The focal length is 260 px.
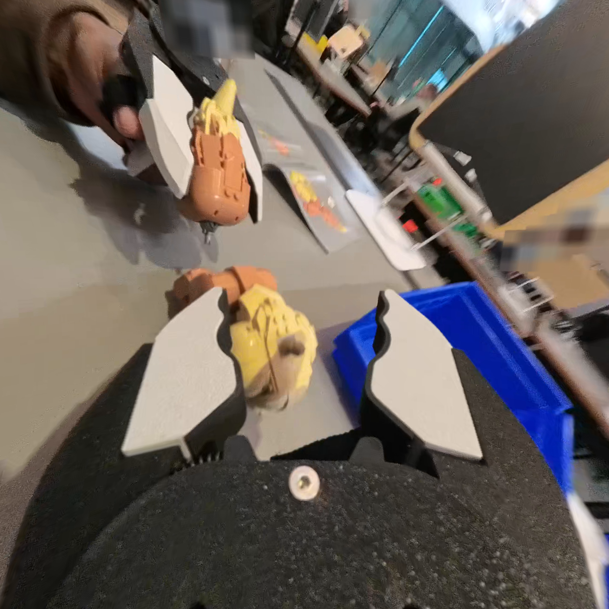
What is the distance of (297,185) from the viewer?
413 millimetres

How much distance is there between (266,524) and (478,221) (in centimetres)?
62.5

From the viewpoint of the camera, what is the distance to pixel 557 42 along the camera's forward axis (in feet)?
1.50

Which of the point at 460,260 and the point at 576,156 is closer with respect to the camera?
the point at 576,156

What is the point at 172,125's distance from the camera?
0.16 metres

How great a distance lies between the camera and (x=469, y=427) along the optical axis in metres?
0.07

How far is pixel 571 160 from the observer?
17.44 inches

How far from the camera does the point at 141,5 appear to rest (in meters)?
0.18

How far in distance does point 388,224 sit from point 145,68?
0.55m

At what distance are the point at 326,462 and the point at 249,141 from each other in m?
0.26

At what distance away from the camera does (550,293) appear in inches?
58.36

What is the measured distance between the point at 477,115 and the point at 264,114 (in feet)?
1.43

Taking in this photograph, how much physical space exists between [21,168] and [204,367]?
10.56 inches

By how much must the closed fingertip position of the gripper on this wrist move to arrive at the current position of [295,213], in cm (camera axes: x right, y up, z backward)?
(-1.5, 14.0, -27.0)

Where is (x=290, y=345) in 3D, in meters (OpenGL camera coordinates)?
(-0.009, -0.027, -0.168)

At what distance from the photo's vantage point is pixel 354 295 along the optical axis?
0.39 meters

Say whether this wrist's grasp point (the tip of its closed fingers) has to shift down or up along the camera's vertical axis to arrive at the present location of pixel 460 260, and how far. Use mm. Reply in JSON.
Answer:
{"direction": "up", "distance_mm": 256}

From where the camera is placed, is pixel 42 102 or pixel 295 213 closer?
pixel 42 102

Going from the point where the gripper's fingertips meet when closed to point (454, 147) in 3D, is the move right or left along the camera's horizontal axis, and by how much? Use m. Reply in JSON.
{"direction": "right", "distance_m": 0.312}

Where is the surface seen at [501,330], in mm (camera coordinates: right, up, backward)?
(308, -40, -400)

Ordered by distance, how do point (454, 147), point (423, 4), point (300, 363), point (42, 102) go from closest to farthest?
point (300, 363)
point (42, 102)
point (454, 147)
point (423, 4)

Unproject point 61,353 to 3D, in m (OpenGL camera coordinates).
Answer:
(-0.155, -0.031, -0.163)

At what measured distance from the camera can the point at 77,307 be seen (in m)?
0.18

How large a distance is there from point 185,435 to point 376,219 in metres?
0.61

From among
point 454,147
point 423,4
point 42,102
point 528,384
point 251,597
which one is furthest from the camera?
point 423,4

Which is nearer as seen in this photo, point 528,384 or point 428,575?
point 428,575

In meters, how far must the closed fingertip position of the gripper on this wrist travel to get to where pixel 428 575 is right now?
0.12
